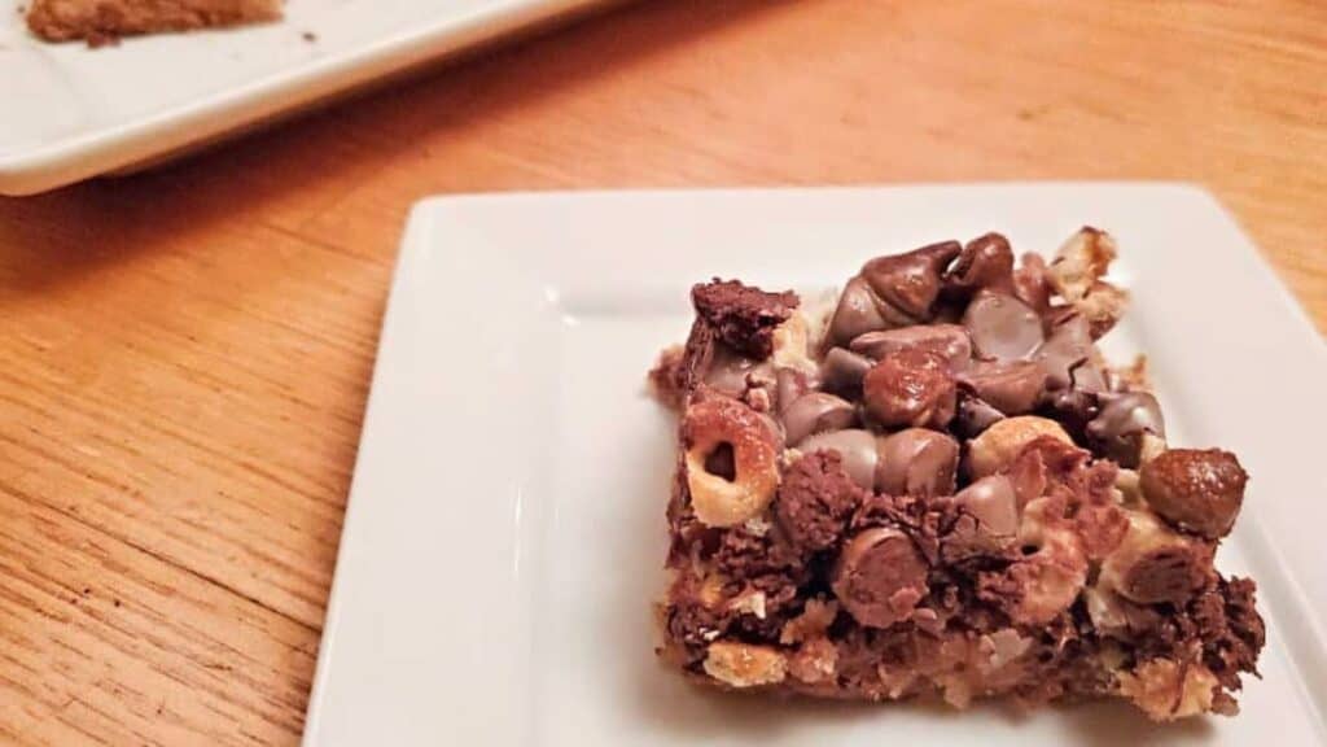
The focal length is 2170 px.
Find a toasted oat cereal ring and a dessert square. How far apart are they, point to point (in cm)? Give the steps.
Toasted oat cereal ring: at (741, 468), depth ≈ 21.1 cm
Dessert square: at (947, 493), depth ≈ 21.3 cm
Offset in the image plane ≈ 2.0 cm
Depth offset = 21.3 - 21.1 = 0.2 cm
Straight-line distance = √(offset in the image plane² + depth offset²) = √(2.0² + 0.2²) = 2.0 cm
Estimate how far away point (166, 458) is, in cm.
25.4
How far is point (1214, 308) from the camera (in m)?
0.268
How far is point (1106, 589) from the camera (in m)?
0.212
